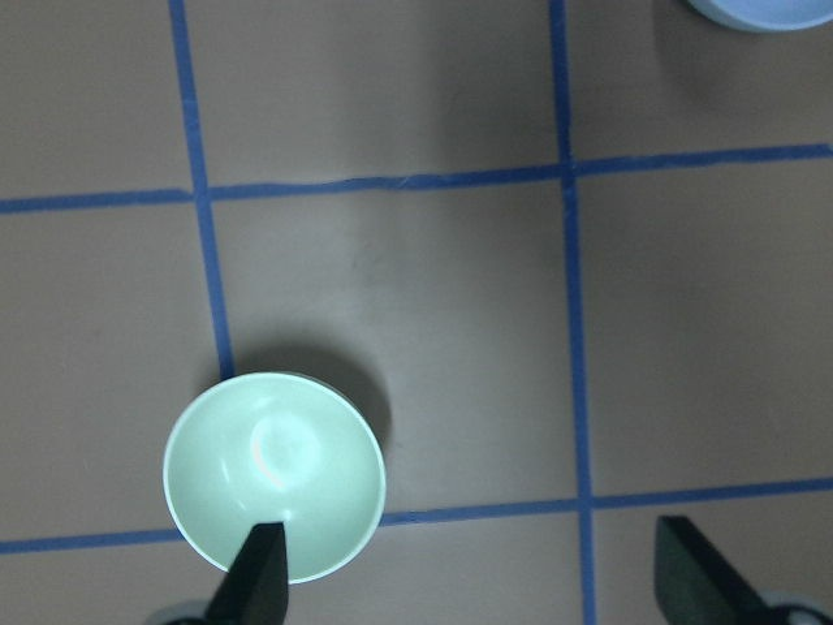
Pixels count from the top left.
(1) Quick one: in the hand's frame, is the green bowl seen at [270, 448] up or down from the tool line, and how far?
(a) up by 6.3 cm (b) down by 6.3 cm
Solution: (b)
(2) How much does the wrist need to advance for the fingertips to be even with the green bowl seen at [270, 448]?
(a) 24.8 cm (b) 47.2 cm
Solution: (a)
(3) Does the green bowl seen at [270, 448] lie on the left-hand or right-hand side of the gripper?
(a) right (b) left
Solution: (b)
